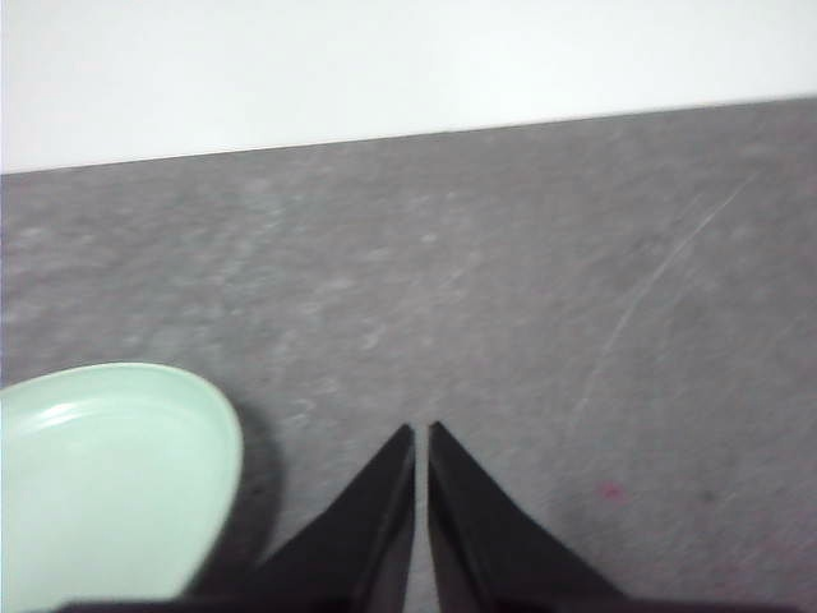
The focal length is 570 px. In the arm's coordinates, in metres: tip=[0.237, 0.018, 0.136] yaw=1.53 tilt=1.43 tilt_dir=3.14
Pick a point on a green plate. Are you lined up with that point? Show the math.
Green plate: at (109, 480)
Spot straight below the gripper: below the image
Gap right in the image ~ -0.180 m
Gap up in the image ~ 0.115 m
Image right, in the arm's axes = (cos(yaw), sin(yaw)) = (cos(1.53), sin(1.53)) = (0.041, 0.999)
Image up, in the arm's axes = (-sin(yaw), cos(yaw)) = (-0.999, 0.041)
Move = gap right * image right + gap up * image up = -0.180 * (0.041, 0.999) + 0.115 * (-0.999, 0.041) = (-0.122, -0.175) m
New position = tip + move = (0.237, 0.018) + (-0.122, -0.175) = (0.115, -0.157) m
Distance to move = sqrt((-0.122)**2 + (-0.175)**2) = 0.213 m
Lined up (within 0.02 m)? 0.213 >= 0.02, so no
